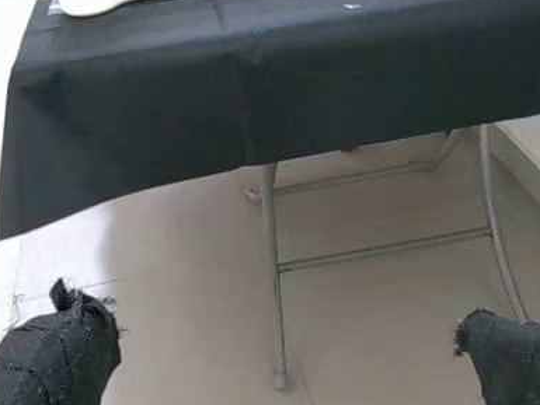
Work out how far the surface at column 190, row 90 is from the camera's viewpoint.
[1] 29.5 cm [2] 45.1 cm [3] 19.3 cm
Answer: [2]
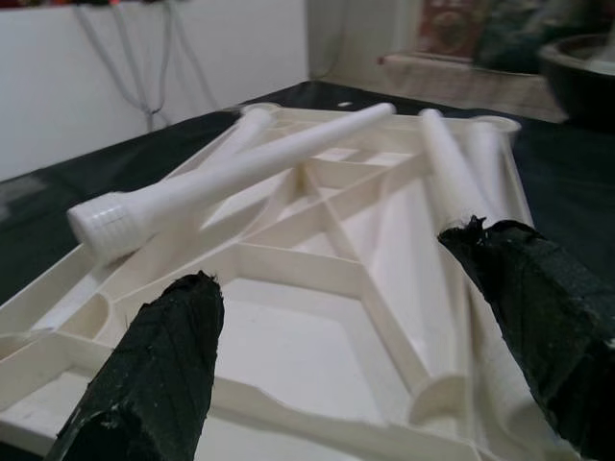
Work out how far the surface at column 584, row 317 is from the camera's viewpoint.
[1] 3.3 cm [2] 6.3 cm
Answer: [2]
